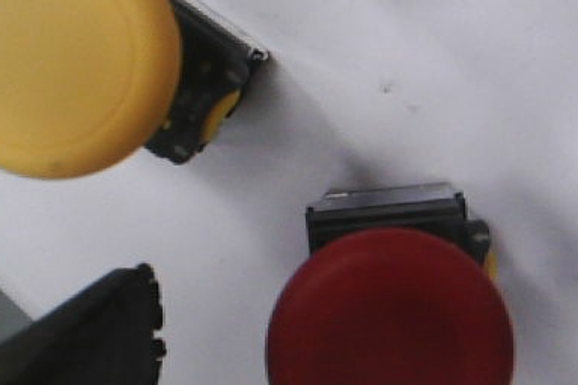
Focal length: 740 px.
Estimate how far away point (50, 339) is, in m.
0.085
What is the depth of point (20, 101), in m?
0.109
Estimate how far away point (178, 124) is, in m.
0.146
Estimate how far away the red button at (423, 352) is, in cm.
11.5
